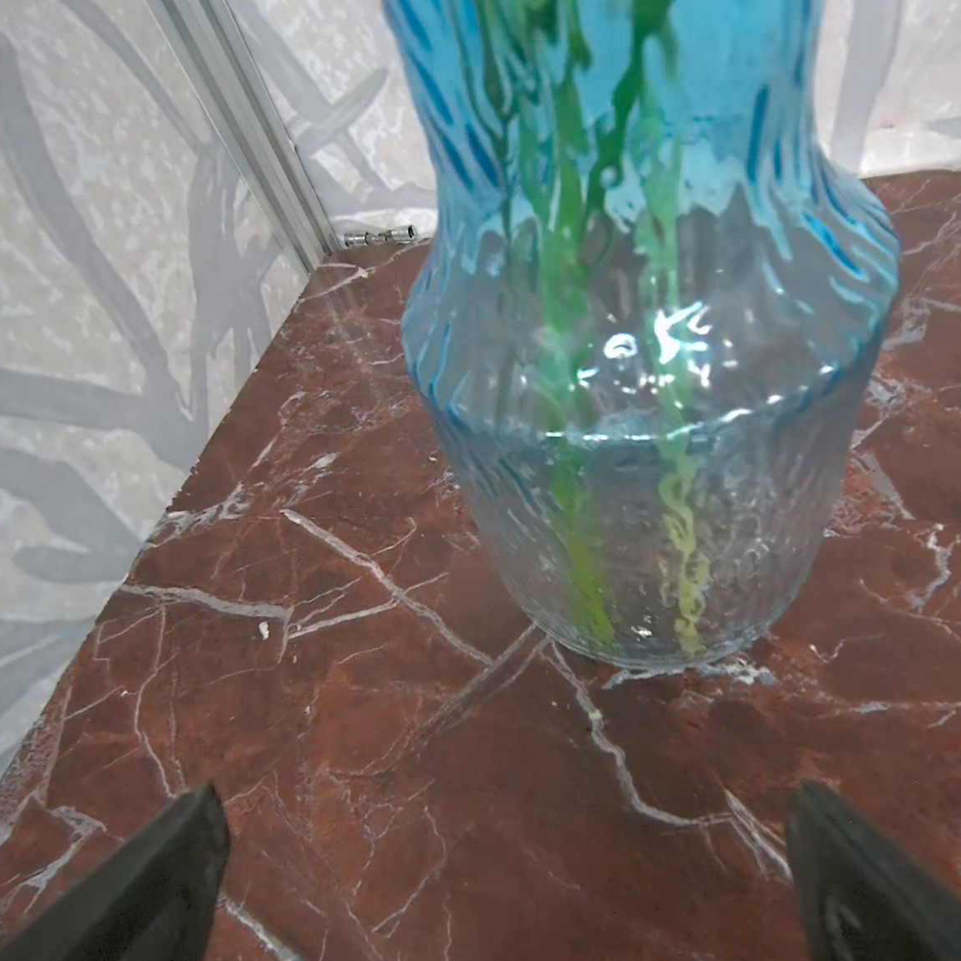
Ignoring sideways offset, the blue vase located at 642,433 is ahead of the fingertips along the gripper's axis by 0.042 meters.
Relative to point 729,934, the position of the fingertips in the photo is higher.
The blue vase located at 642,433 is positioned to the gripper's right.
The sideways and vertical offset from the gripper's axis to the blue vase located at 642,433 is 0.027 meters to the right and 0.048 meters up.
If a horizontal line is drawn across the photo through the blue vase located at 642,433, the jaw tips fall below it.
